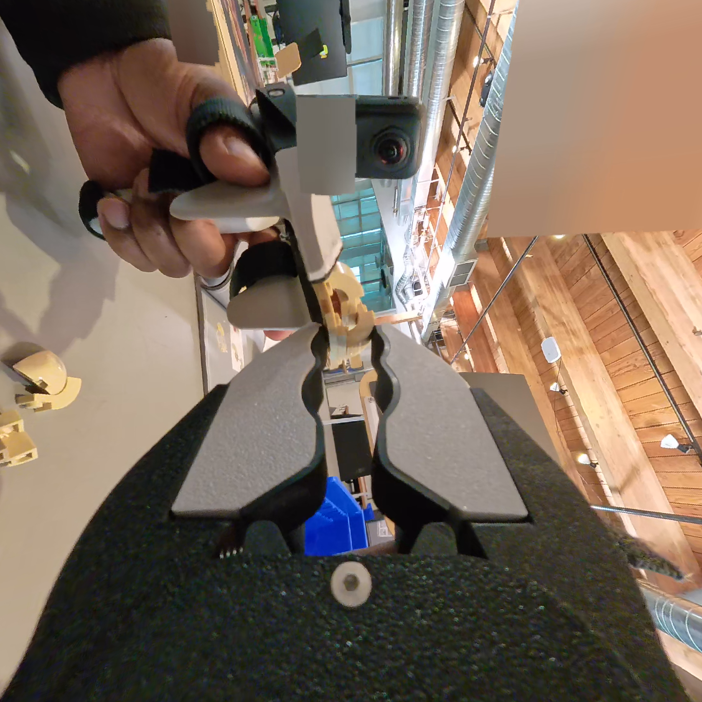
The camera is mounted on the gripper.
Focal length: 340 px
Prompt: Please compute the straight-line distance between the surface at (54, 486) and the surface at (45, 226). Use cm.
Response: Looks like 13.1 centimeters.

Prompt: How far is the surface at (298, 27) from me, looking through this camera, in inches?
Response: The depth is 183.9 inches.

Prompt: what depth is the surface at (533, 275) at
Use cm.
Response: Close to 380.2 centimeters.

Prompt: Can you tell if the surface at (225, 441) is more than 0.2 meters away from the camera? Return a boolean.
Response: False

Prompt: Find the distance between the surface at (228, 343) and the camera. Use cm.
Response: Approximately 39.0 centimeters.

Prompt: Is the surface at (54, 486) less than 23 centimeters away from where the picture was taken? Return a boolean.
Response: True

